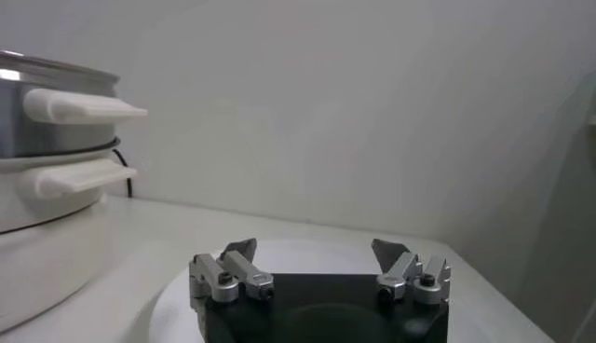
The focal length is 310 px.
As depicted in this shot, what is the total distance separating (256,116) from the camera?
1.859 ft

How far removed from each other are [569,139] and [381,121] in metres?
0.341

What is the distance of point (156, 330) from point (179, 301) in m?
0.037

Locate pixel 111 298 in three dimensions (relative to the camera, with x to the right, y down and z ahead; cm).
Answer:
(-19.3, 12.8, 30.7)

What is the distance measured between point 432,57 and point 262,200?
40.3 centimetres

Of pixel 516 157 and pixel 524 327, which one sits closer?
pixel 524 327

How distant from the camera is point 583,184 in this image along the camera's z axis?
22.19 inches

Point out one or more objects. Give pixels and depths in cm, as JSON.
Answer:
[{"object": "white plate", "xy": [307, 256], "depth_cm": 42.4}]

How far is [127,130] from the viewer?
1.910ft

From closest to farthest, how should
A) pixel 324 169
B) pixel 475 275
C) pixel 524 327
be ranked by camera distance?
pixel 524 327
pixel 475 275
pixel 324 169

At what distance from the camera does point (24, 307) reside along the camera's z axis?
254 millimetres

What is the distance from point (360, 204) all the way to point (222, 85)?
344 mm

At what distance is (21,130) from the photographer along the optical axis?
22.8 cm

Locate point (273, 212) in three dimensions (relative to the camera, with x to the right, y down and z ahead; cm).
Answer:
(-5.5, 7.8, 59.9)

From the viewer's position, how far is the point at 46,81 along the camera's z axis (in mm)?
237

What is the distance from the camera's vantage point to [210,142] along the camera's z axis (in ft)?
1.897

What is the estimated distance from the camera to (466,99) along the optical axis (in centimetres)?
54.0
